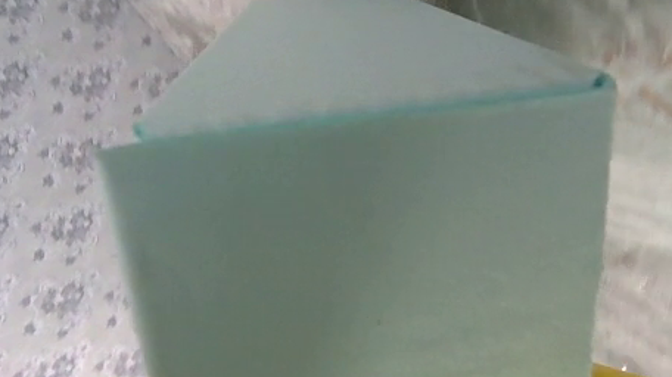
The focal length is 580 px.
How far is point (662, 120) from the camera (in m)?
0.14
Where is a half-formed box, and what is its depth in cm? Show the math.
Position in the image: (357, 201)
Edge pixels: (124, 251), (600, 251)
Size in pixels = 600 - 124 = 476 px
Actual size ≈ 4.5 cm
Distance = focal length * actual size / size in pixels = 580 * 4.5 / 476 = 5.5 cm
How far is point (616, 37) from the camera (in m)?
0.13
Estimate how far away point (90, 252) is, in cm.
68.2
